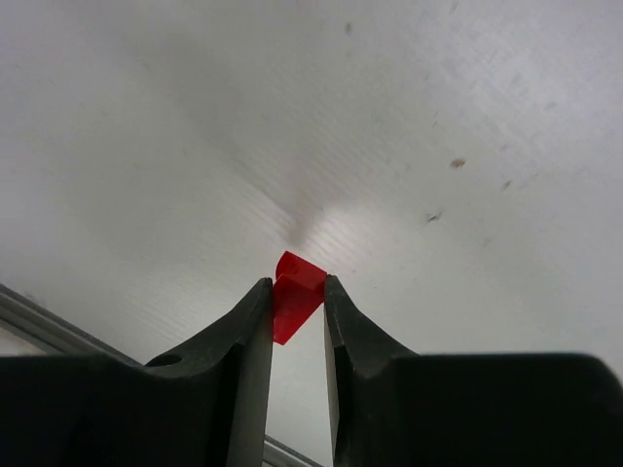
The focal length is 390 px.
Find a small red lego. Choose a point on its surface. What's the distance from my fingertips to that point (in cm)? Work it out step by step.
Where the fingertips would meet: at (299, 286), depth ≈ 14.9 cm
Small red lego: at (295, 305), depth ≈ 14.9 cm
Forward = object depth − fingertip depth = 14.9 − 14.9 = 0.0 cm
Right of the fingertips ≈ -0.2 cm
Down from the fingertips ≈ 0.8 cm
Straight-line distance = √(forward² + right² + down²) = √(0.0² + (-0.2)² + 0.8²) = 0.8 cm
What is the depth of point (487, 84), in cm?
14.9
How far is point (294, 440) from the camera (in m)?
0.259
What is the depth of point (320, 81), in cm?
15.3
